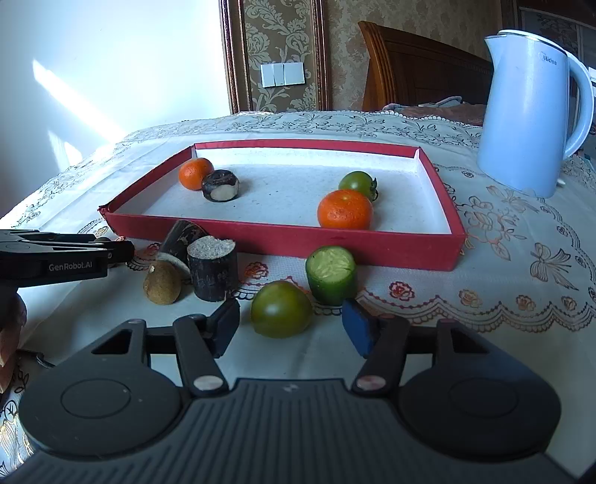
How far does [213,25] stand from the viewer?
727 mm

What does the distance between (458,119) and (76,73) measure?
1.568 m

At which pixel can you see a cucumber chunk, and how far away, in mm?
(331,274), 159 mm

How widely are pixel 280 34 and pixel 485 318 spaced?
105.7 cm

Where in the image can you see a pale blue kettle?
(528, 111)

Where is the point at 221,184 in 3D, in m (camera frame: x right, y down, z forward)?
(-0.070, -0.053, 0.280)

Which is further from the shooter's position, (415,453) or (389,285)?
(389,285)

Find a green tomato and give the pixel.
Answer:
(281, 309)

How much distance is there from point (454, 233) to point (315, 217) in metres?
0.123

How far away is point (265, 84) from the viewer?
2.961 ft

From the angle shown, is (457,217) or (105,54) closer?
(457,217)

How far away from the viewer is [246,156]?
367mm

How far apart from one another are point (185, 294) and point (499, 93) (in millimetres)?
453

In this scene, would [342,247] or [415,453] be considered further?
[342,247]

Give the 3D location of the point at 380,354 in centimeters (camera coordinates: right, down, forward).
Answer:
(2.5, 3.2, 6.8)

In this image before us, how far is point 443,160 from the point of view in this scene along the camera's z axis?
36.2cm

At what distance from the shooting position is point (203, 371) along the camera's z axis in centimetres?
6.1

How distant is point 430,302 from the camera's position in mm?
164

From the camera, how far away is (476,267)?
18.4 centimetres

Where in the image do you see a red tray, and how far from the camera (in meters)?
[282, 238], 0.197 meters

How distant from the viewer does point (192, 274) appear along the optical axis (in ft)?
0.578
